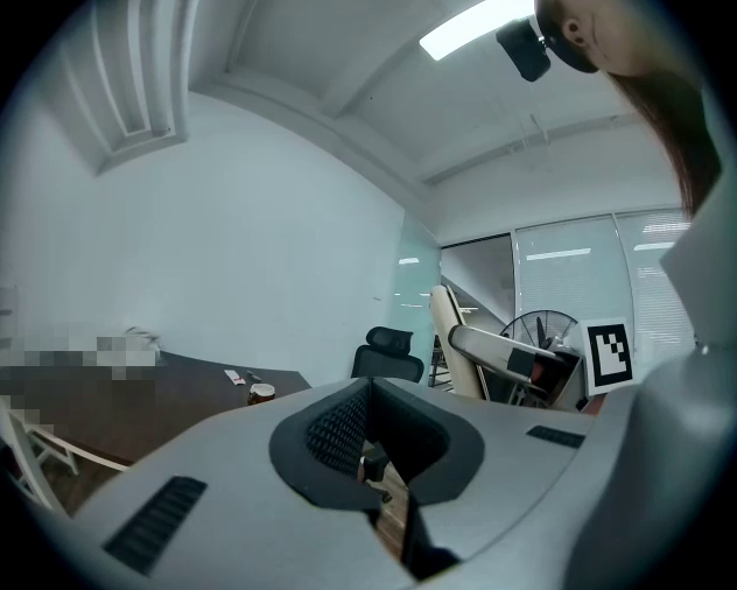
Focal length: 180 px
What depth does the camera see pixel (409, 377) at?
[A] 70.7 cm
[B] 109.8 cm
[B]
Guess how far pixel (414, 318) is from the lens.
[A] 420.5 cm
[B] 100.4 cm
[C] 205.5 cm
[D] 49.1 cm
[C]
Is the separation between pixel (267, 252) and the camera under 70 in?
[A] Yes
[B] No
[A]
